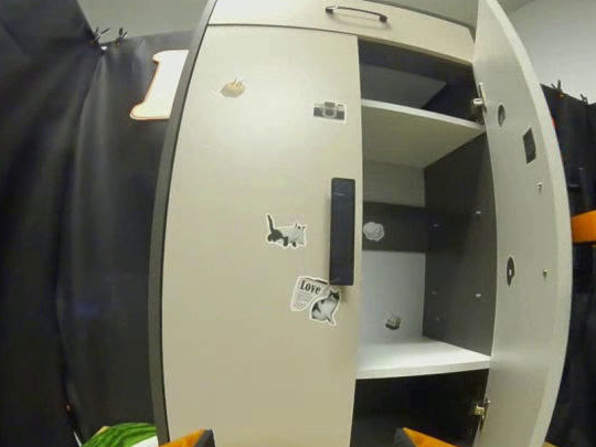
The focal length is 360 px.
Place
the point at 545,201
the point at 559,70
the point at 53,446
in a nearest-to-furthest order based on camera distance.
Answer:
the point at 545,201 < the point at 53,446 < the point at 559,70

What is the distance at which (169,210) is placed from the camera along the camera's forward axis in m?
0.411

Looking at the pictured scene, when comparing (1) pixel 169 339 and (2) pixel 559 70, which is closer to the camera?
(1) pixel 169 339

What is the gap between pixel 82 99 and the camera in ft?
2.702

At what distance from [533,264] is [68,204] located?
989 millimetres

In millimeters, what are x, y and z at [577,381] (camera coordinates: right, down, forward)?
(892, 512, 742)

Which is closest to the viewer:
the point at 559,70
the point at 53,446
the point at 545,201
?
the point at 545,201

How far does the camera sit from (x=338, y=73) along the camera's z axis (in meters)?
0.490

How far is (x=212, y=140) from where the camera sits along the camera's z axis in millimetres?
437

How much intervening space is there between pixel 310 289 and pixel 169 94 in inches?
29.56

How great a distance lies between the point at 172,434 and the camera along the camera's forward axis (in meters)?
0.356

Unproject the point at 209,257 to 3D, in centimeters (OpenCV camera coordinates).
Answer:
(-10.6, 4.4, 40.8)

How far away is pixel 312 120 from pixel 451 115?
344mm

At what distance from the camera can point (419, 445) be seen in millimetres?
109

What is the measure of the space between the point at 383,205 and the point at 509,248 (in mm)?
349

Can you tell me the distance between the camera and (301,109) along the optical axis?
1.530 ft

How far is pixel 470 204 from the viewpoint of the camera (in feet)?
1.909

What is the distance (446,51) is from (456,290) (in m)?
0.514

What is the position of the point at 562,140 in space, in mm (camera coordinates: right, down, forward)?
(800, -335, 842)

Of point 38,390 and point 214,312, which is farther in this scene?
point 38,390

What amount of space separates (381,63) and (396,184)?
0.310 m

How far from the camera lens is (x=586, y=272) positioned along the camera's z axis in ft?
2.555
